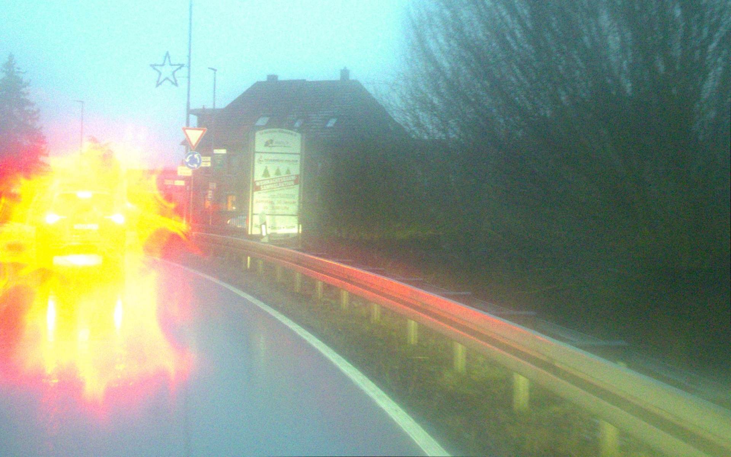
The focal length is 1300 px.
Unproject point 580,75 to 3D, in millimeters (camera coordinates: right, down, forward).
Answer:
(2304, -1561, 13828)

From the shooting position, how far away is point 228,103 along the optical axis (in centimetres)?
4233

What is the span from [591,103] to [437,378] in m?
4.44

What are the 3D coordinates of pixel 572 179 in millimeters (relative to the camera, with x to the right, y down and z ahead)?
(2282, -479, 14191)

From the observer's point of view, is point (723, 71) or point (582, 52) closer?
point (582, 52)

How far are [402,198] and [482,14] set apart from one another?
9.72m

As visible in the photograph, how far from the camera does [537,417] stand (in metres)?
9.21

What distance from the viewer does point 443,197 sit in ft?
74.0

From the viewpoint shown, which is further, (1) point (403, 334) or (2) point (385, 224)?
(2) point (385, 224)

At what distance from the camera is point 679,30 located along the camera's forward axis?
41.1 ft

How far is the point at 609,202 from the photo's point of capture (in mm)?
15242

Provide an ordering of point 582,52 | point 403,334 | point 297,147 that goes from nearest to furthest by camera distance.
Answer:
1. point 582,52
2. point 403,334
3. point 297,147

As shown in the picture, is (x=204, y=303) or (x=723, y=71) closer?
(x=723, y=71)

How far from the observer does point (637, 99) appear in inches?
594

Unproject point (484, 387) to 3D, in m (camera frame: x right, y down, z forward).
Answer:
(1.01, 1.36, 10.86)

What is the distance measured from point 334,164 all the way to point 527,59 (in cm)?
886

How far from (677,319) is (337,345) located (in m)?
4.31

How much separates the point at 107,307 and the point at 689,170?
54.9ft

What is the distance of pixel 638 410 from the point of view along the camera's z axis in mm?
5983

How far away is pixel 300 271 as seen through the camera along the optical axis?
2294 centimetres

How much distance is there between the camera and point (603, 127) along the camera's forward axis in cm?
1585

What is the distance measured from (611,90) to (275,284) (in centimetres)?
937

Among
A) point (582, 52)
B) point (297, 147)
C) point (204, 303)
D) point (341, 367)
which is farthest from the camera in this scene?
point (204, 303)
